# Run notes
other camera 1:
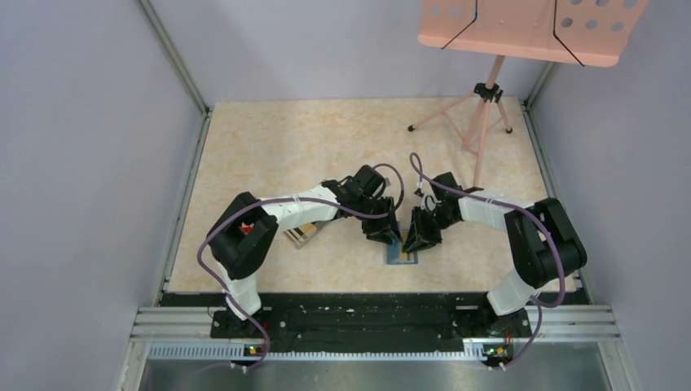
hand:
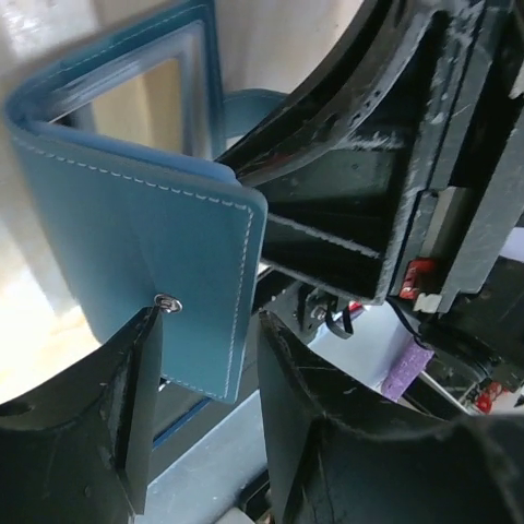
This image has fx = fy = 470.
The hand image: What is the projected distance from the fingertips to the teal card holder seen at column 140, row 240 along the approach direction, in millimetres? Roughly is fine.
11 millimetres.
